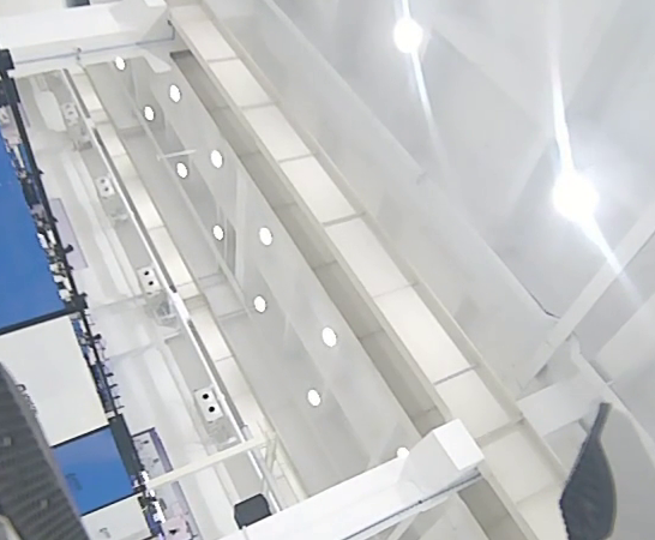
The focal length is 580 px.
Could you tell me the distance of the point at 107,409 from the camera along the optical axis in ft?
13.458

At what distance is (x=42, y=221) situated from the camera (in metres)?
2.829

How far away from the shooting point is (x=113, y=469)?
4722mm

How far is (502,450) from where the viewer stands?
5662mm
